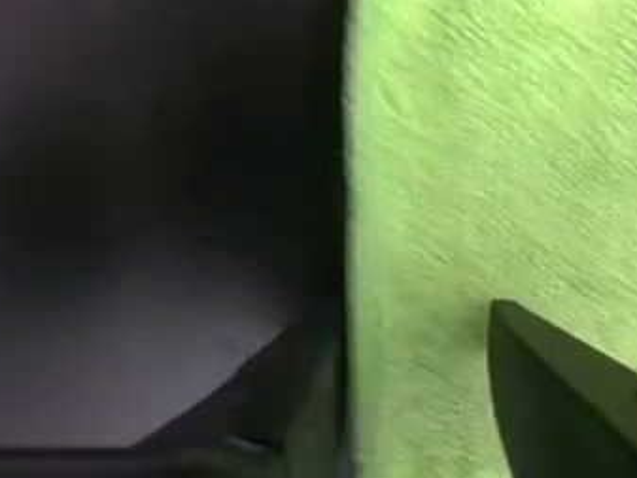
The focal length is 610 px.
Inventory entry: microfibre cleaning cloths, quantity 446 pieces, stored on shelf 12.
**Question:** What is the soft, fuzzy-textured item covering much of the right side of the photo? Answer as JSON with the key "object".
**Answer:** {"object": "towel"}

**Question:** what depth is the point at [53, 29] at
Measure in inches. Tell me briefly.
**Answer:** The point at [53, 29] has a depth from the camera of 3.7 inches.

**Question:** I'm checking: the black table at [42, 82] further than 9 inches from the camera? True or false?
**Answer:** False

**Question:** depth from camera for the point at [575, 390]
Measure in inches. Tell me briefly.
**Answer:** The point at [575, 390] sits 2.8 inches from the camera.

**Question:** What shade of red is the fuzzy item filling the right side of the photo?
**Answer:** It isn't red; it's light green.

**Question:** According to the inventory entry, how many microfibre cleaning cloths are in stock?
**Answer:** 446 pieces

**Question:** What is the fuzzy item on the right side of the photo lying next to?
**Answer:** A smooth, dark surface

